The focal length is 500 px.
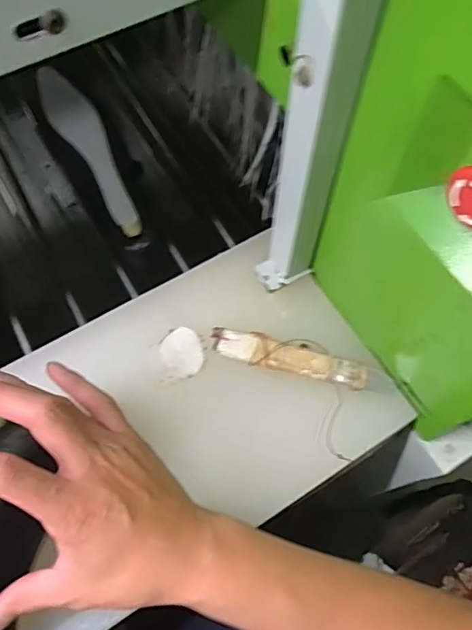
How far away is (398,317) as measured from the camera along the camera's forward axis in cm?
45.8

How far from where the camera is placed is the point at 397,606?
0.992ft

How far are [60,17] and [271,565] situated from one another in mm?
340

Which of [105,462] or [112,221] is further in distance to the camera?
[112,221]

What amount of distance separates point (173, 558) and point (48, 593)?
0.278ft

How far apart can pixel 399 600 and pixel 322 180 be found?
28.6 cm

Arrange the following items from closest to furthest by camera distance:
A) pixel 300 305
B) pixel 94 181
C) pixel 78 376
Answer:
pixel 78 376 < pixel 300 305 < pixel 94 181

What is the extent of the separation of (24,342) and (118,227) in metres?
0.162

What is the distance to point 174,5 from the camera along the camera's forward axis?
0.294 meters

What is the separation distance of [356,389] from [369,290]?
0.324 feet

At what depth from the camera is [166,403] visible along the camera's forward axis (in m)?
0.445

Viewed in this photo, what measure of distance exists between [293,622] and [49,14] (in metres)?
0.368

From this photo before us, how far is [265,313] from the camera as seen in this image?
0.488 metres

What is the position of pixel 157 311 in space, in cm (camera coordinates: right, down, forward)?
(-7.7, -0.3, 48.4)

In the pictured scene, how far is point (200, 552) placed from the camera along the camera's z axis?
0.989 ft

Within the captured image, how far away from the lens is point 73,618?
0.372 m

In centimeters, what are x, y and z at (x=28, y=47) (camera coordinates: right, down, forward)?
(-11.4, -14.7, 27.3)

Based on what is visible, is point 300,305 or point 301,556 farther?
point 300,305

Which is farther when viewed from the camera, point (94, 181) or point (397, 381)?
point (94, 181)

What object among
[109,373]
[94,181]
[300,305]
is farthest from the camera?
[94,181]

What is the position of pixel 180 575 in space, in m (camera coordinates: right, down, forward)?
(-0.033, 0.155, 0.295)

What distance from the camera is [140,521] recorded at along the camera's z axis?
0.970ft

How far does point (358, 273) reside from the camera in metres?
0.483
